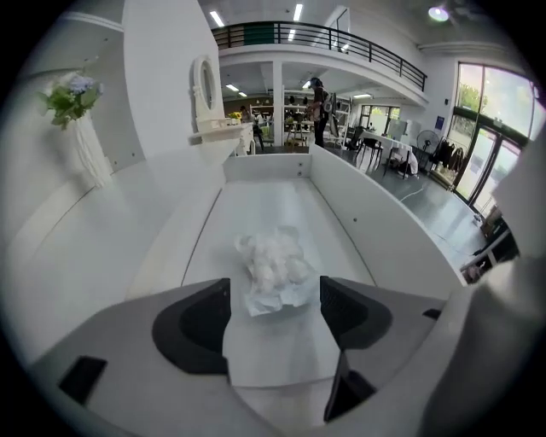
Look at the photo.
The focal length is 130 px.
- depth of the spot at column 266, row 195
(Unit: cm) Just the number.
= 35.1
- What's the as-the-crow-flies distance from the spot at column 218, row 177 to the spot at column 230, row 128 (cm)? Just the number.
= 85.1
- does the spot at column 363, row 116 exceed 330 centimetres in distance from the camera
= Yes.
